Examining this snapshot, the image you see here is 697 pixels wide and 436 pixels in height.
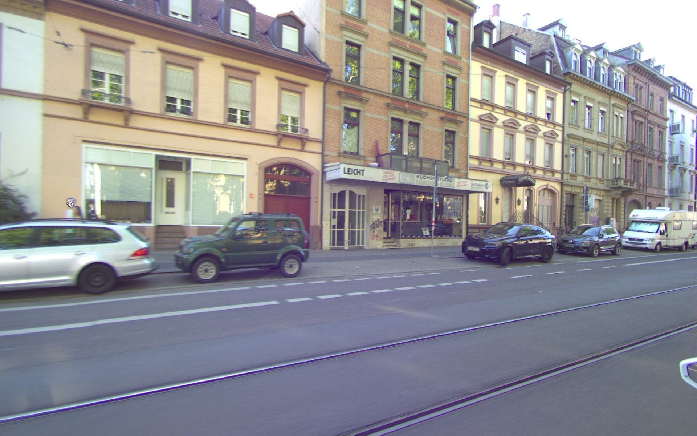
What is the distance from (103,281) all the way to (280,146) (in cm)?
1000

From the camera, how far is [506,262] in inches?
585

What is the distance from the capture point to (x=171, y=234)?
1440 cm

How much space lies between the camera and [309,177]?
17354 millimetres

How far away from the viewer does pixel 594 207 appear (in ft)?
106

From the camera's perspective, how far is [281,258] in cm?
991

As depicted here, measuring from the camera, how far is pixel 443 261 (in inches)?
550

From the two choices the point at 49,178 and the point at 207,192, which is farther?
the point at 207,192

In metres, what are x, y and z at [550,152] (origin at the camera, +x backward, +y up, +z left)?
(-28.05, 5.12, -15.66)

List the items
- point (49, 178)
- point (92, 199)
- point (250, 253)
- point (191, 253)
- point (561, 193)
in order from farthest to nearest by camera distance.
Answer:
1. point (561, 193)
2. point (92, 199)
3. point (49, 178)
4. point (250, 253)
5. point (191, 253)

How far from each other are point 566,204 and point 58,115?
33273 millimetres

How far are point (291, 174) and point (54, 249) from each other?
10602 mm

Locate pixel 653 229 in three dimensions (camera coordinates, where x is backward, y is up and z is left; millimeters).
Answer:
(-23763, -541, -20115)

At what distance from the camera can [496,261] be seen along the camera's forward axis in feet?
48.4

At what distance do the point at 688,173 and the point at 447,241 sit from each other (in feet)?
139

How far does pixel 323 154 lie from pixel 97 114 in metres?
9.10

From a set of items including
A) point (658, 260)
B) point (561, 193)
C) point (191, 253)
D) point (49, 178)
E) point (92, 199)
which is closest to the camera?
point (191, 253)

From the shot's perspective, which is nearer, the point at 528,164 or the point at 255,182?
the point at 255,182

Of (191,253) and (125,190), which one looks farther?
(125,190)

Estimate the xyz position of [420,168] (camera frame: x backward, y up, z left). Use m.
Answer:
(-20.22, 2.85, -3.94)

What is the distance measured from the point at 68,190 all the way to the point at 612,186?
38569 mm

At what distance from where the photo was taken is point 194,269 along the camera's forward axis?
8.73m

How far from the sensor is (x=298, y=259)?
398 inches
